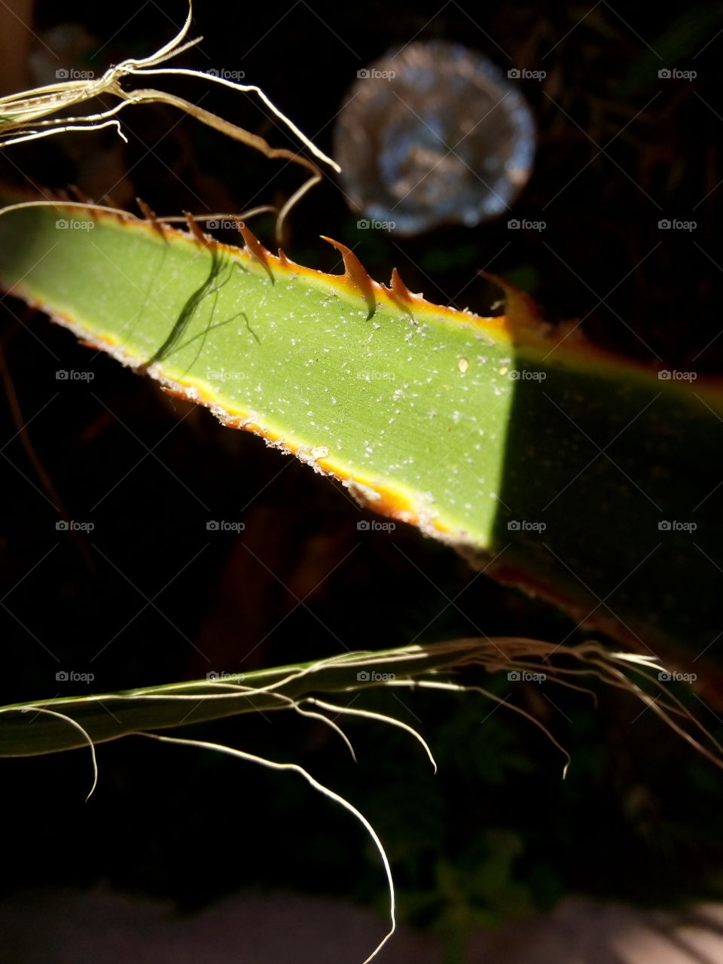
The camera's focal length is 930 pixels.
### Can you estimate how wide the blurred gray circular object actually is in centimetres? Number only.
7.3

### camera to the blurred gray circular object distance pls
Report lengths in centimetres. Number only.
34.8

